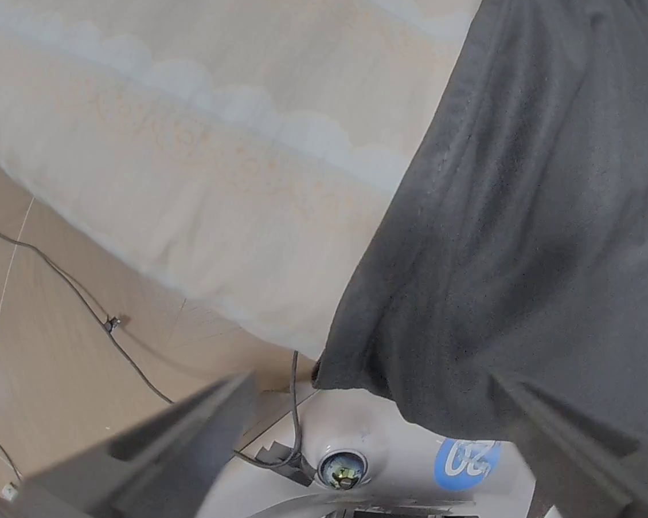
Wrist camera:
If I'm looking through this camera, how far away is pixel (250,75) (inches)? 4 in
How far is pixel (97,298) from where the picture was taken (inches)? 19 in
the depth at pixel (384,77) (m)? 0.10 m
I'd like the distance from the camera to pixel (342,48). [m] 0.10 m
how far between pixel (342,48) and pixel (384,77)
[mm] 20 mm
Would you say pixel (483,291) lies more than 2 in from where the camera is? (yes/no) yes
